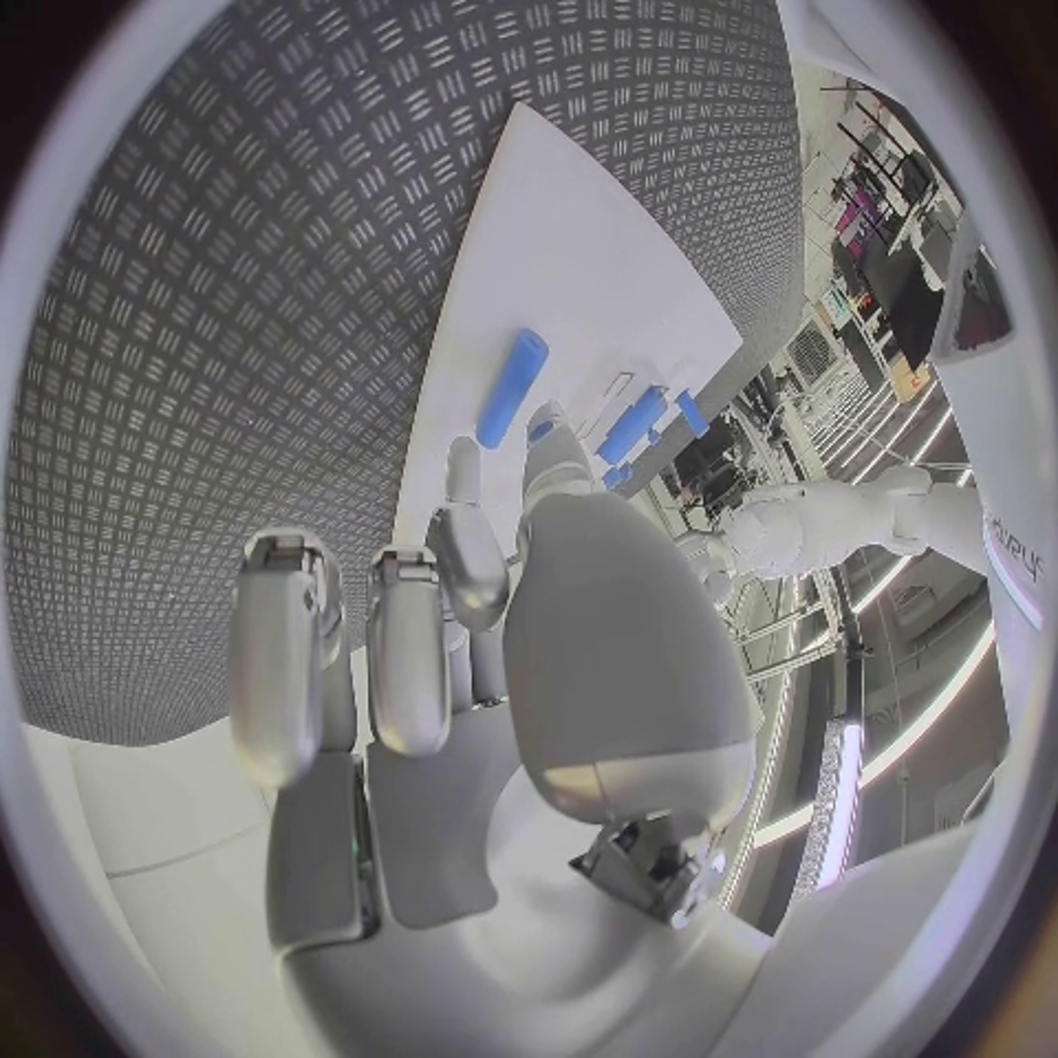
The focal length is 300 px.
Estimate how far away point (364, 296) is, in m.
0.077
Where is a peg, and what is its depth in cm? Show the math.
Position in the image: (512, 386)
Endpoints: (485, 448), (536, 333)
Span in pixels = √((536 − 485)² + (448 − 333)²) = 126 px
Real span ≈ 5.5 cm
Depth = focal length × real span ÷ span in pixels = 300 × 5.5 ÷ 126 = 13.1 cm
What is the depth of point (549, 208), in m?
0.084
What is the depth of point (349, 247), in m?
0.063
